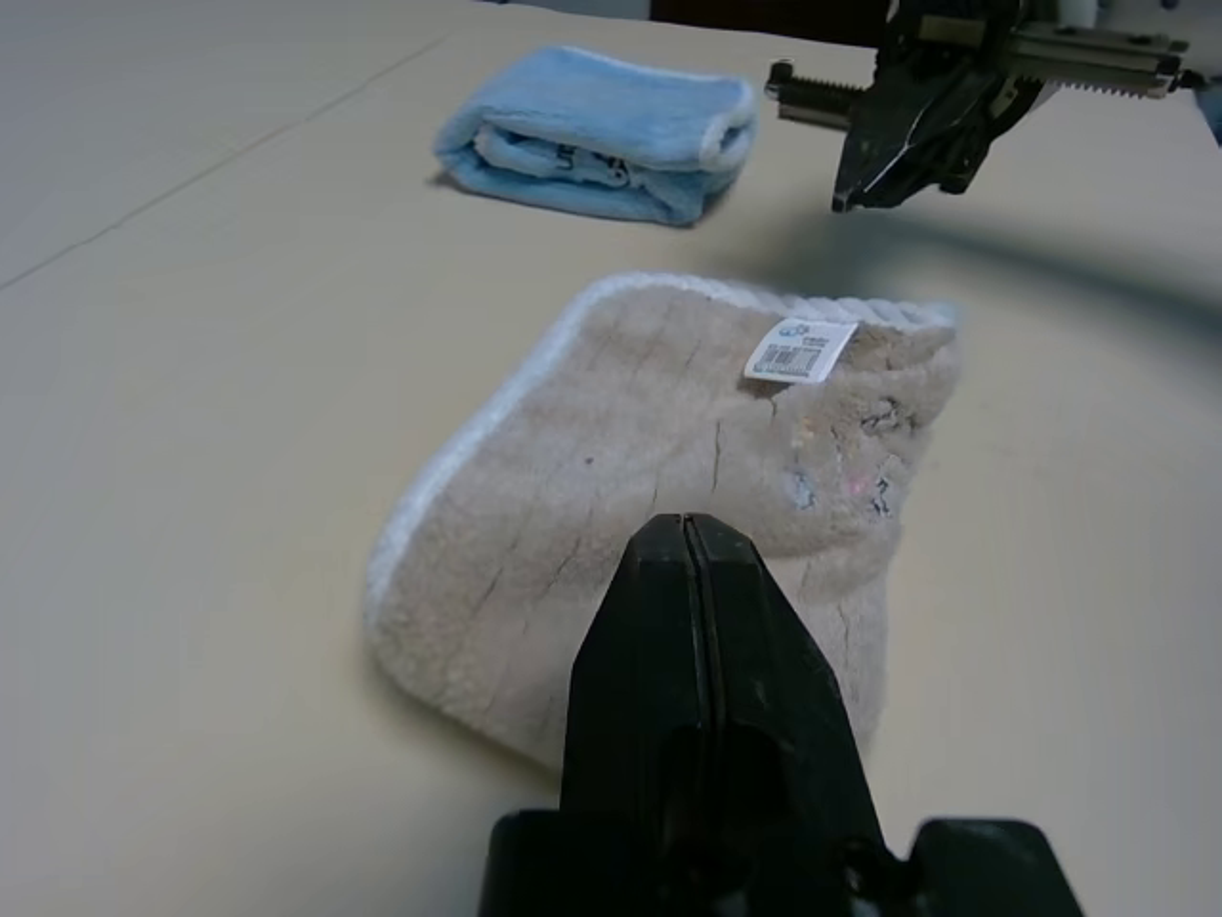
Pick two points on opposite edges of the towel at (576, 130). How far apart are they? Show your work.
Physical size ≈ 15.3 cm
Endpoints: (461, 109), (743, 162)
Apparent size = √((743 − 461)² + (162 − 109)²) = 287 px
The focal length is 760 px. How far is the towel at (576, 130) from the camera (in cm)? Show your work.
Depth = focal length × physical size ÷ apparent size = 760 × 15.3 ÷ 287 = 40.5 cm
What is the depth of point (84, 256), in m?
0.377
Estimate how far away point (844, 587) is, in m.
0.177
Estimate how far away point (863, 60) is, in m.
0.586
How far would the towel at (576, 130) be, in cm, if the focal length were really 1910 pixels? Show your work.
Depth = focal length × physical size ÷ apparent size = 1910 × 15.3 ÷ 287 = 101.8 cm
